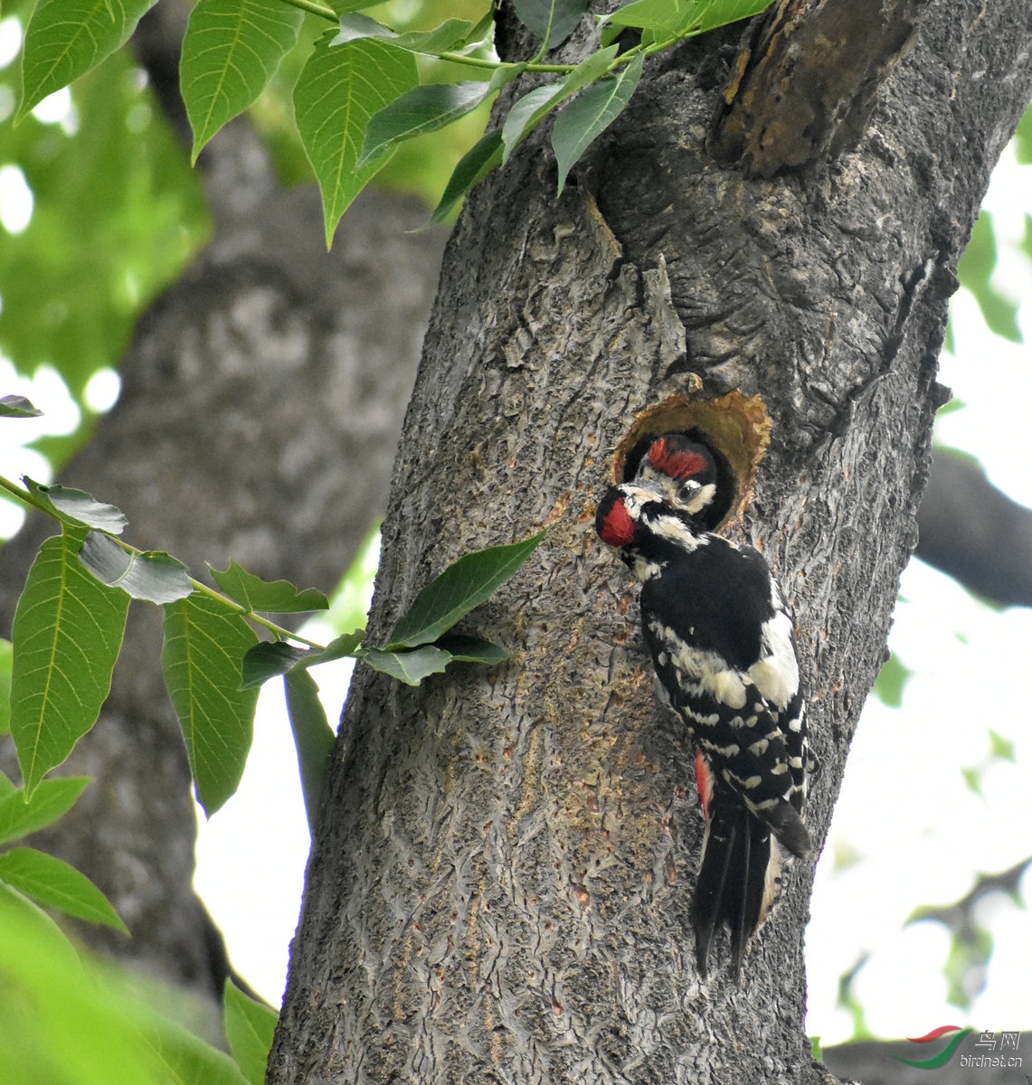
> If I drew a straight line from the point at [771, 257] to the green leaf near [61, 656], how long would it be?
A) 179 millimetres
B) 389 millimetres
B)
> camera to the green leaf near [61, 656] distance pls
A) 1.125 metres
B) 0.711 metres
B)
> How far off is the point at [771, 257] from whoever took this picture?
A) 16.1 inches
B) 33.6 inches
B)
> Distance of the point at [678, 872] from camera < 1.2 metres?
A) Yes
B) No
A)
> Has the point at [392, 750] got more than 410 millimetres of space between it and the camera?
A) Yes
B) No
A)
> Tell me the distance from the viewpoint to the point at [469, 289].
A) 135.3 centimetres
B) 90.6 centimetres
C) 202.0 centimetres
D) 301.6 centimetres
B)
